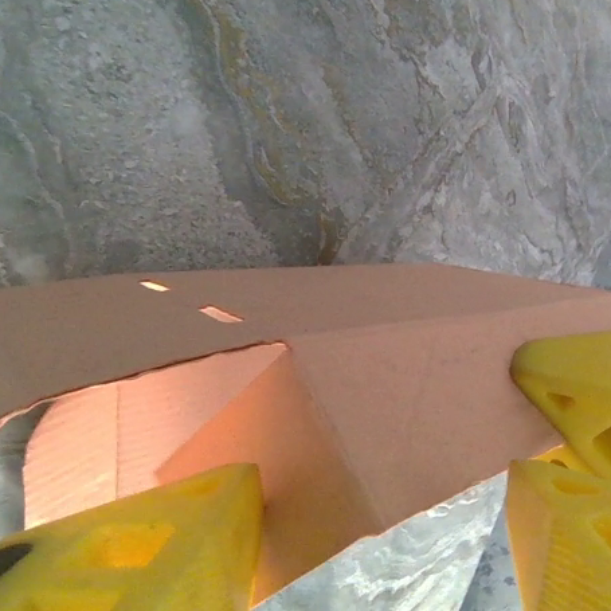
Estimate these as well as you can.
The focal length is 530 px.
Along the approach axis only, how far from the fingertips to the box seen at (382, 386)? 0.016 metres
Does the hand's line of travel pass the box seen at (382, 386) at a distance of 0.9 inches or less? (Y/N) Y
